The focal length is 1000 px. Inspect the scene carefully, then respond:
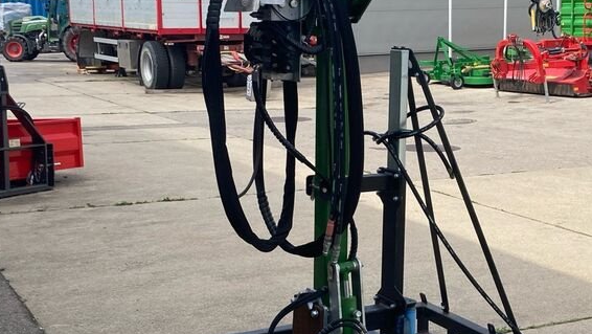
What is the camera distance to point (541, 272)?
589 cm

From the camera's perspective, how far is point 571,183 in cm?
888

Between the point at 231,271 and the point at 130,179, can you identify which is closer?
the point at 231,271

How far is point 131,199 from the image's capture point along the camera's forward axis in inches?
334

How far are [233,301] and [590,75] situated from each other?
509 inches

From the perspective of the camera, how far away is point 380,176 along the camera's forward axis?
4049 millimetres

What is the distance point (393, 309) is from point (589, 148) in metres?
7.43

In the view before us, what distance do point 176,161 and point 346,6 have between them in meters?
6.95

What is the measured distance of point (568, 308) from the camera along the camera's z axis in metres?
5.18

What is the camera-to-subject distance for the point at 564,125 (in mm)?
13298

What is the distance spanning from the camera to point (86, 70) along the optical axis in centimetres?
2671

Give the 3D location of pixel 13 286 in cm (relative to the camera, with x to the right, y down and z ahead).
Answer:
(-162, 69, 584)

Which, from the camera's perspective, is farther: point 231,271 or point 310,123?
point 310,123

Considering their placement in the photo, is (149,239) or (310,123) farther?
(310,123)

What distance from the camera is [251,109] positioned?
1655 centimetres

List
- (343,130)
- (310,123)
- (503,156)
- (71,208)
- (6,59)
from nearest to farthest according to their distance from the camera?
(343,130), (71,208), (503,156), (310,123), (6,59)

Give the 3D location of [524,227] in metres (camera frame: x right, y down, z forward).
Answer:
(1.66, 0.44, 7.13)

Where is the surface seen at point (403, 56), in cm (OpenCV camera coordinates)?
(43, -44, 395)

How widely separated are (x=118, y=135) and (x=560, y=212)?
7.03m

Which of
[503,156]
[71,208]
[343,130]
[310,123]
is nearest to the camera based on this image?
[343,130]

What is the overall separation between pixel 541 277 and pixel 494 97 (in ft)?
38.6

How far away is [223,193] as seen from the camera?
3645 millimetres

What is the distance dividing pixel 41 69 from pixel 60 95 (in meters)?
9.24
